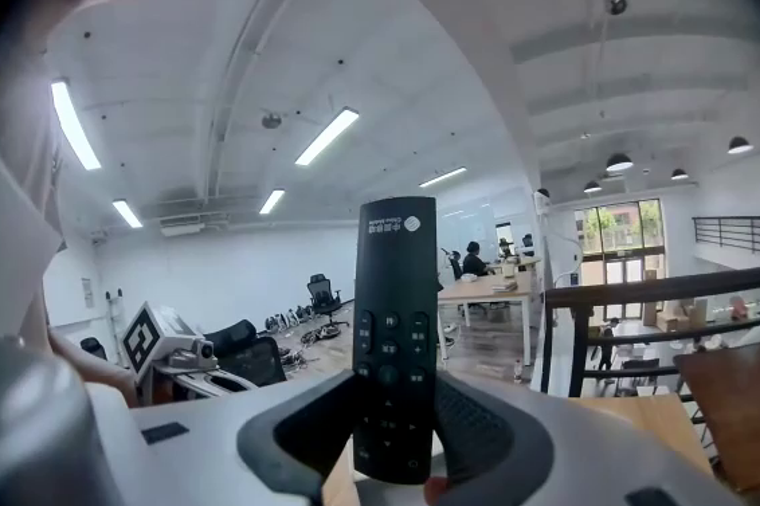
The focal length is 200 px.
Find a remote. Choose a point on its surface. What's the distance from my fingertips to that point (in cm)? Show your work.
Where the fingertips would meet: at (384, 370), depth ≈ 10.7 cm
Remote: at (398, 248), depth ≈ 10.1 cm
Forward = object depth - fingertip depth = 10.1 - 10.7 = -0.6 cm
Right of the fingertips ≈ 0.8 cm
Down from the fingertips ≈ -6.6 cm
Total distance = √(forward² + right² + down²) = √((-0.6)² + 0.8² + (-6.6)²) = 6.7 cm
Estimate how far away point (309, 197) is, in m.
5.399
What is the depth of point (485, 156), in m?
4.576
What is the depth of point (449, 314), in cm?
371.0
